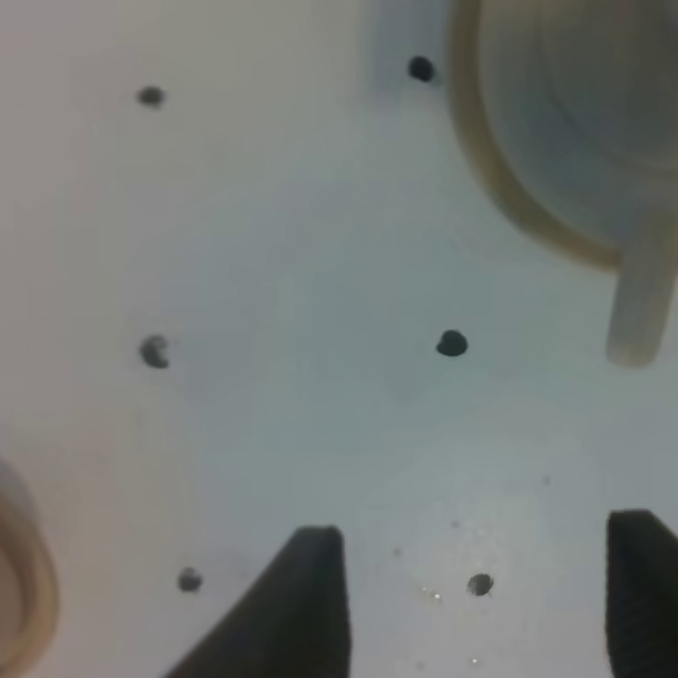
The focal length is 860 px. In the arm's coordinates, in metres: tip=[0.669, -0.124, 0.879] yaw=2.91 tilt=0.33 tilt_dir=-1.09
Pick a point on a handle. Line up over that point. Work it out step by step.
Handle: at (650, 260)
Spot straight below the gripper: (523, 388)
Error right in the image ~ 0.028 m
Error up in the image ~ 0.038 m
Image right, in the arm's axes = (cos(yaw), sin(yaw)) = (cos(2.91), sin(2.91)) = (-0.973, 0.230)
Image up, in the arm's axes = (-sin(yaw), cos(yaw)) = (-0.230, -0.973)
Move = error right * image right + error up * image up = 0.028 * (-0.973, 0.230) + 0.038 * (-0.230, -0.973) = (-0.036, -0.031) m
New position = tip + move = (0.669, -0.124) + (-0.036, -0.031) = (0.633, -0.155) m
Distance to move = sqrt((-0.036)**2 + (-0.031)**2) = 0.048 m
Lined up to begin with (within 0.02 m)? 0.048 >= 0.02, so no
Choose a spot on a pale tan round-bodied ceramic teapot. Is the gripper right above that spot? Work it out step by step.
Pale tan round-bodied ceramic teapot: at (675, 133)
Spot straight below the gripper: (523, 388)
Error right in the image ~ 0.031 m
Error up in the image ~ 0.061 m
Image right, in the arm's axes = (cos(yaw), sin(yaw)) = (cos(2.91), sin(2.91)) = (-0.973, 0.230)
Image up, in the arm's axes = (-sin(yaw), cos(yaw)) = (-0.230, -0.973)
Move = error right * image right + error up * image up = 0.031 * (-0.973, 0.230) + 0.061 * (-0.230, -0.973) = (-0.044, -0.052) m
New position = tip + move = (0.669, -0.124) + (-0.044, -0.052) = (0.625, -0.176) m
Distance to move = sqrt((-0.044)**2 + (-0.052)**2) = 0.068 m
Lined up (within 0.02 m)? 0.068 >= 0.02, so no
